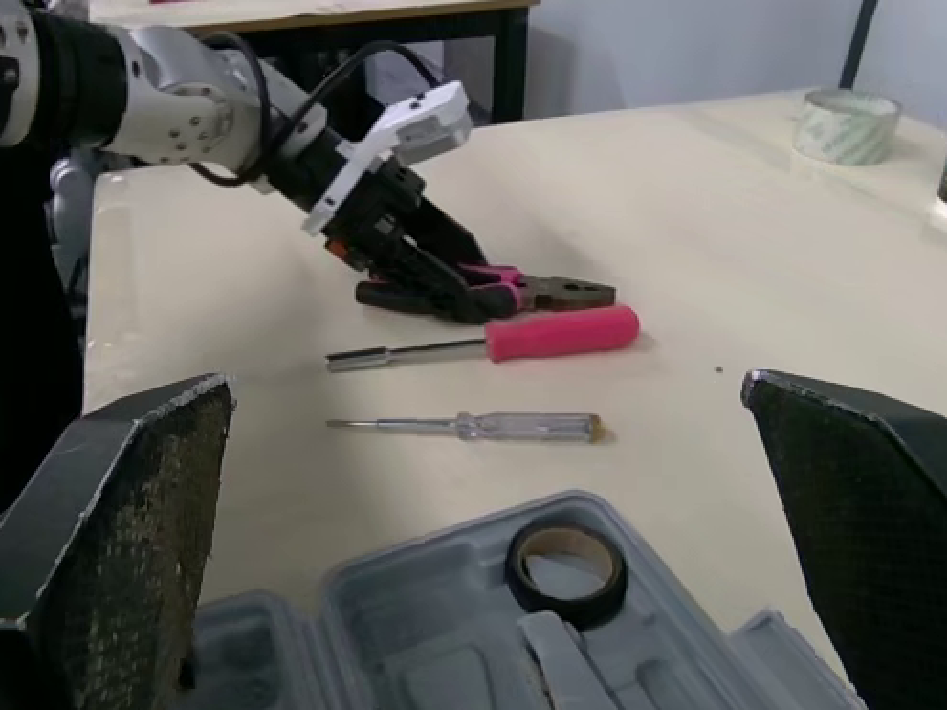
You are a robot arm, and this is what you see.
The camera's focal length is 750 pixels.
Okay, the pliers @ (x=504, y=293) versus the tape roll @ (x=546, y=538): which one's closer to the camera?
The tape roll

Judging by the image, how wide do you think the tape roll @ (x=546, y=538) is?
Around 0.045 m

